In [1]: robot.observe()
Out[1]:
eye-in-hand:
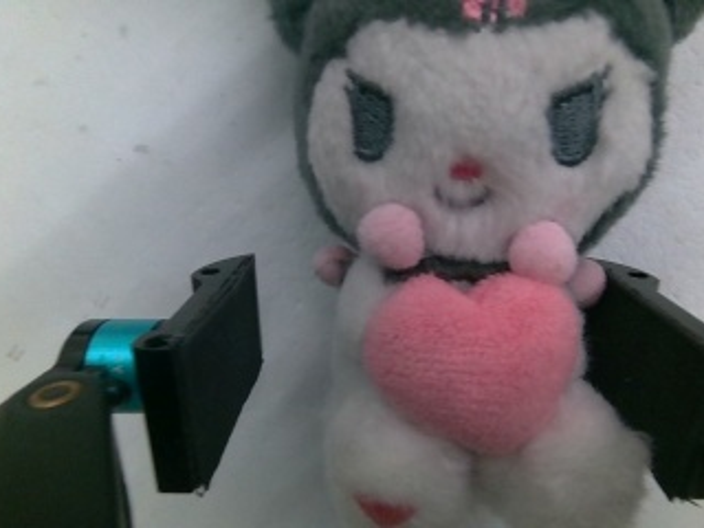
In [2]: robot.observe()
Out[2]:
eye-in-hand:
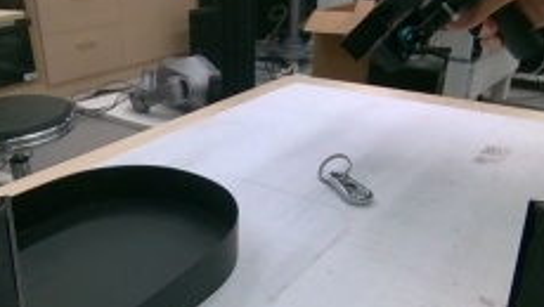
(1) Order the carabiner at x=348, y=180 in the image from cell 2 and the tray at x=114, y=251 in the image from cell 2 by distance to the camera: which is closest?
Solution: tray
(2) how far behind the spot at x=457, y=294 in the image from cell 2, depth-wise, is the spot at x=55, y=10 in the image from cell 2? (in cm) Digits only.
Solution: 254
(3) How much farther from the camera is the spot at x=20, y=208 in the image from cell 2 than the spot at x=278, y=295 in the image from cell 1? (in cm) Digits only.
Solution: 22
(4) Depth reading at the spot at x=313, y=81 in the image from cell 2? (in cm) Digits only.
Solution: 81
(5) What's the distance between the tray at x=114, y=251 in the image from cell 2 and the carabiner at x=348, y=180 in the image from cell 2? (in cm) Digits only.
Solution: 20
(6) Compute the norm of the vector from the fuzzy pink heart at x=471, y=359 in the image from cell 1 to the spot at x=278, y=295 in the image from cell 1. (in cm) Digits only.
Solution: 7
